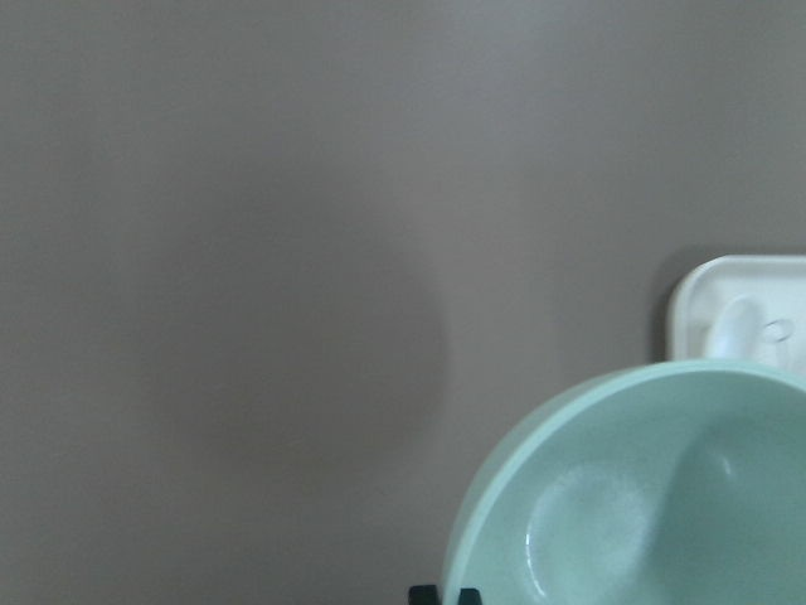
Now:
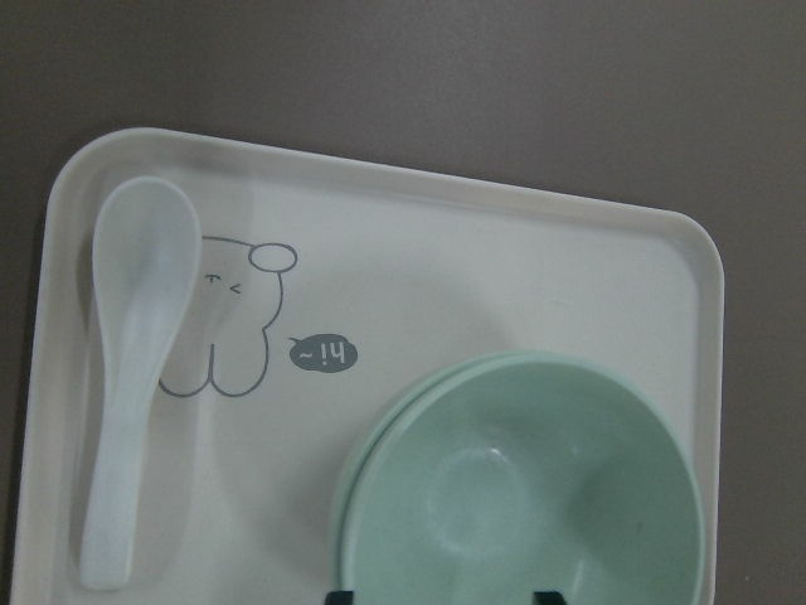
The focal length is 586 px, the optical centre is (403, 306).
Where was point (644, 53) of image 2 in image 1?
out of view
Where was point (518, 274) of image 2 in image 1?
out of view
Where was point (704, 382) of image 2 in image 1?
out of view
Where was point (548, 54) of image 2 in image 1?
out of view
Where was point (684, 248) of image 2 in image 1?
out of view
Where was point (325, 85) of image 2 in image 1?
[773, 207]
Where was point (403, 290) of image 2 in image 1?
out of view
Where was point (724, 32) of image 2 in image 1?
out of view
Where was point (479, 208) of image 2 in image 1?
out of view
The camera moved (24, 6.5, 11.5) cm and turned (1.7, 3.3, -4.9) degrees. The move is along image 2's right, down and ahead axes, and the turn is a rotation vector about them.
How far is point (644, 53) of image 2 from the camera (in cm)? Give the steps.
Same point in image 1: out of view, so can't triangulate
Estimated depth ≈ 30.9 cm
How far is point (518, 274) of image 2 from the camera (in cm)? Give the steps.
Same point in image 1: out of view, so can't triangulate
Estimated depth ≈ 27.7 cm
